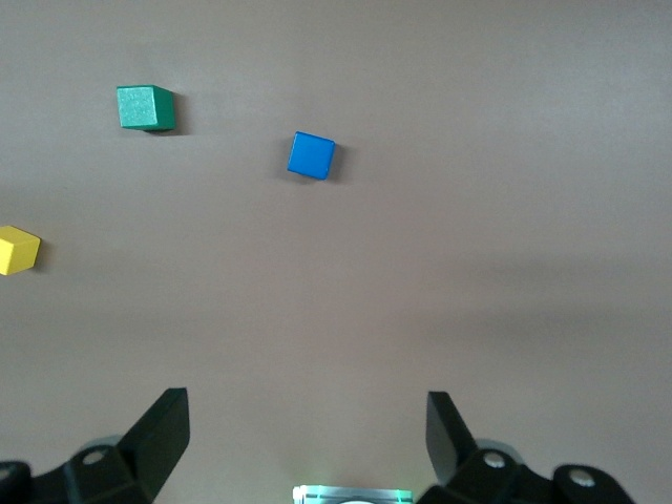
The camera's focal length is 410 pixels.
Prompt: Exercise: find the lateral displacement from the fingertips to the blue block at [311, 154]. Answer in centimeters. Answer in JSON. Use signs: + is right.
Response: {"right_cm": -1.9}

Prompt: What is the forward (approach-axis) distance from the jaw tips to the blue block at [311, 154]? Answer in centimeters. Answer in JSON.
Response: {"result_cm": 34.0}

